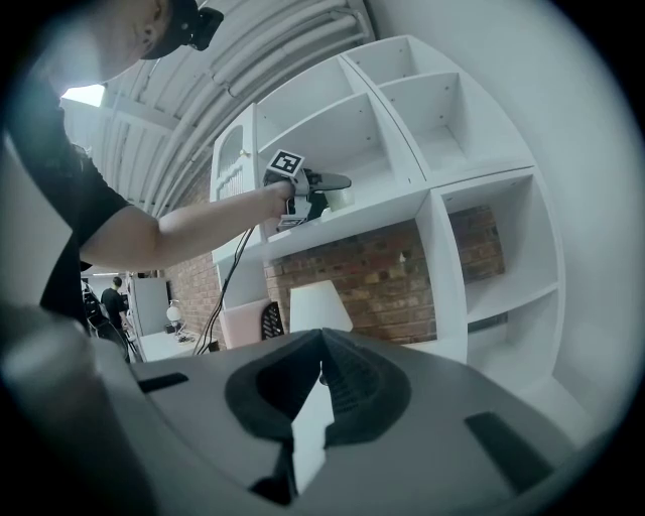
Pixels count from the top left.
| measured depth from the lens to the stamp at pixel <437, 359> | No stamp in this image. |
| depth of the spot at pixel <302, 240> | 18.2 inches. |
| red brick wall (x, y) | <374, 264> |
